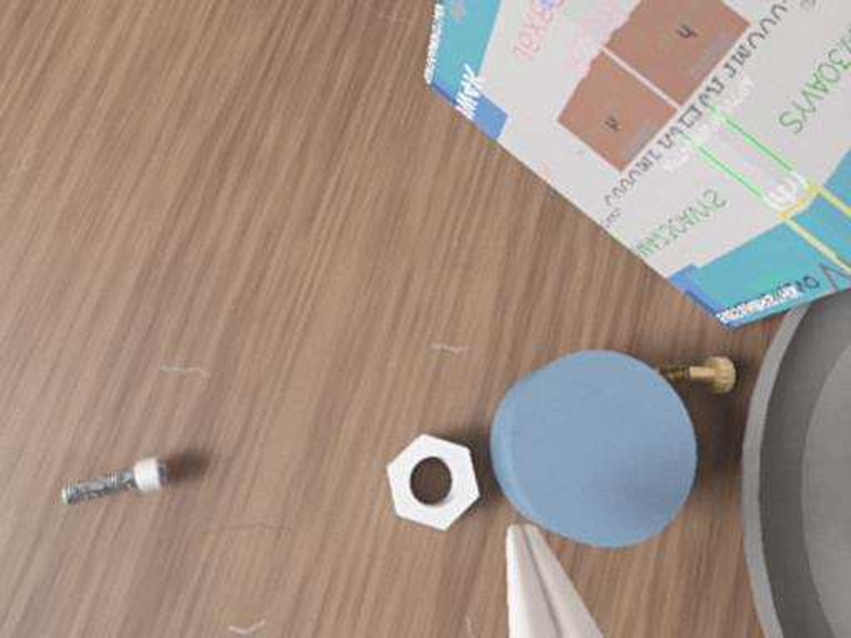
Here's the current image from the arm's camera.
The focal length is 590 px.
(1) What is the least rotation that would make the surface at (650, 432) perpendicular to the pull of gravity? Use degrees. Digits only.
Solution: 0
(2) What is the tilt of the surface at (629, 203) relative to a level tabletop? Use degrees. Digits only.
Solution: 90
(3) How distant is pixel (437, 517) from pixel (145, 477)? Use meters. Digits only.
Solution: 0.07
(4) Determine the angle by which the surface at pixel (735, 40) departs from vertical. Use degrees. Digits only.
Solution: 90
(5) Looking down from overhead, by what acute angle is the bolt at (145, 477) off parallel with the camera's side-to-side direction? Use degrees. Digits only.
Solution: 15
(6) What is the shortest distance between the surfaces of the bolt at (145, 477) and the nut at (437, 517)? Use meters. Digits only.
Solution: 0.05
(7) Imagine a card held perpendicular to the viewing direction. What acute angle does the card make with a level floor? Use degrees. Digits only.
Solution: 14
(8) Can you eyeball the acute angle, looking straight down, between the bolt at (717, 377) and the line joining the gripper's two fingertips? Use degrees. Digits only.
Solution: 2
